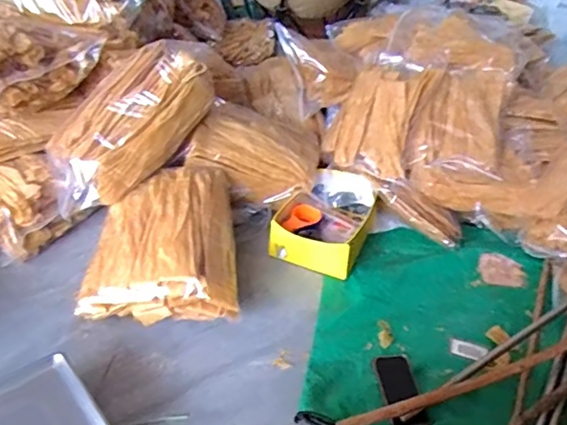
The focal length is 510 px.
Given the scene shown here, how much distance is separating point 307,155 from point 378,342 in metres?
0.58

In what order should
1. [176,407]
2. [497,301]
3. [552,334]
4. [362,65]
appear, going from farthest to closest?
[362,65]
[497,301]
[552,334]
[176,407]

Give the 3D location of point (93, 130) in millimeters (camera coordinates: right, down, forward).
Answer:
(-428, -185, 1156)

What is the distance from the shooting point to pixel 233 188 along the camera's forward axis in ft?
4.41

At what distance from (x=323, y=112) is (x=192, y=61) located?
0.57m

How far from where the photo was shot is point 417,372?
107.6 cm

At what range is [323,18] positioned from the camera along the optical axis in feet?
6.69

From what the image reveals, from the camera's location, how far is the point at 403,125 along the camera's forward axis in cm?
143.8

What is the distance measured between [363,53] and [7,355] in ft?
4.28

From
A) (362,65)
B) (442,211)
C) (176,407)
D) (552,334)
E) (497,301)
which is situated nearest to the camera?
(176,407)

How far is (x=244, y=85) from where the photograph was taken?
1.65 metres

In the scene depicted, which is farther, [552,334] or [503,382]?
[552,334]

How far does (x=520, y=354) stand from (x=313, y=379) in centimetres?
45.5

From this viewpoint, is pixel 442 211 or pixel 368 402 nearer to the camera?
pixel 368 402

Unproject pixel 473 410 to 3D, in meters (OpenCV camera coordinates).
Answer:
(0.361, 0.377, 0.977)

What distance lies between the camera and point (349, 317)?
1.19 metres

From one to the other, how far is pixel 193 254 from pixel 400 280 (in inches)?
21.15

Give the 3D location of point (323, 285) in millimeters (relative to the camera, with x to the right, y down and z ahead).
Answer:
(100, 180, 1267)

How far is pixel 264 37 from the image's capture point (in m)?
1.86

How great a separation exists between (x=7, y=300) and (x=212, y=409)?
558mm

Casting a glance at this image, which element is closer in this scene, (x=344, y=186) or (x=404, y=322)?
(x=404, y=322)

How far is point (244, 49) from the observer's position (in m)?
1.90

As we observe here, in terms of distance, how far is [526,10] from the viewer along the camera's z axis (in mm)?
2393
